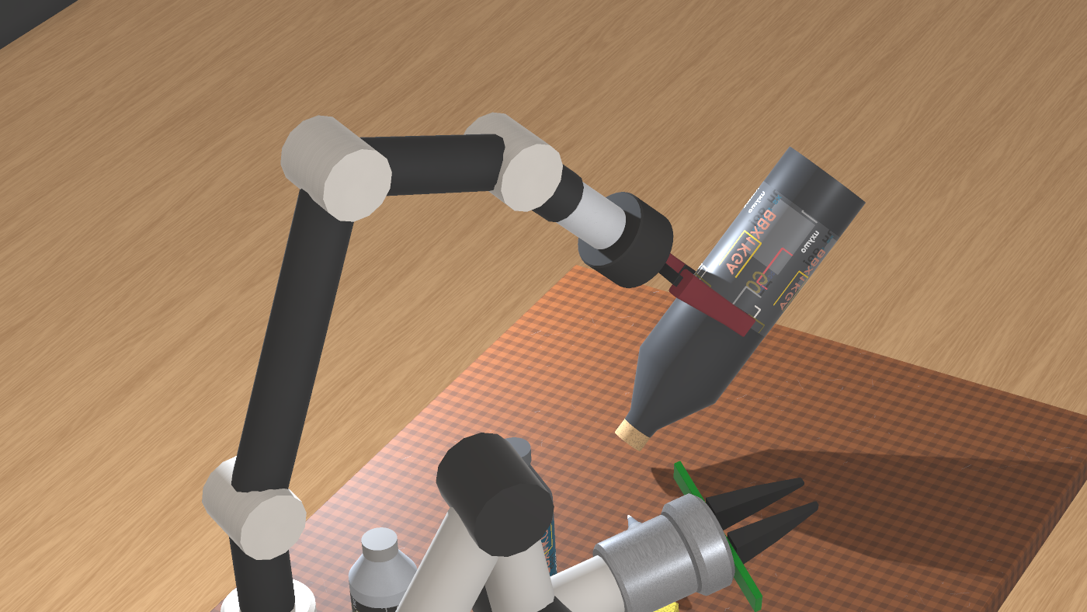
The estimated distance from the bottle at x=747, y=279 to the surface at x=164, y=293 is 1.81 m.
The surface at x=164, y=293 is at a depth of 3.91 m.
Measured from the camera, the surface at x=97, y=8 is 4.74 m away.
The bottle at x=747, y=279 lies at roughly 2.28 m from the camera.
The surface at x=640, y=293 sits 2.59 m from the camera.
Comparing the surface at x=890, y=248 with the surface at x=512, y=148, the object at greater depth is the surface at x=890, y=248.
